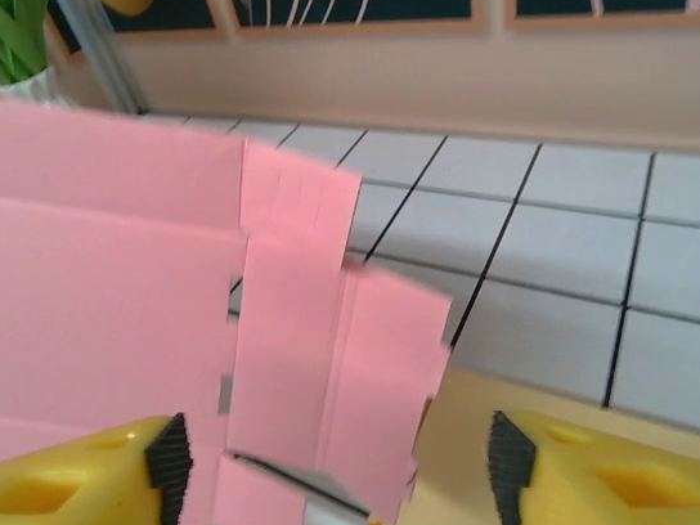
Let me know the depth of the point at x=157, y=508.

79 mm

nearer the camera? the paper box at x=84, y=274 or the pale tan sheet at x=460, y=470

the paper box

The point at x=157, y=508 to the pale tan sheet at x=460, y=470, how far?

209 mm

Determine whether the point at x=550, y=98 is positioned farther from the camera than the point at x=683, y=205. Write 1 for yes and 0 for no.

1

Who's closer to the camera, the point at x=332, y=273 or the point at x=363, y=36?

the point at x=332, y=273

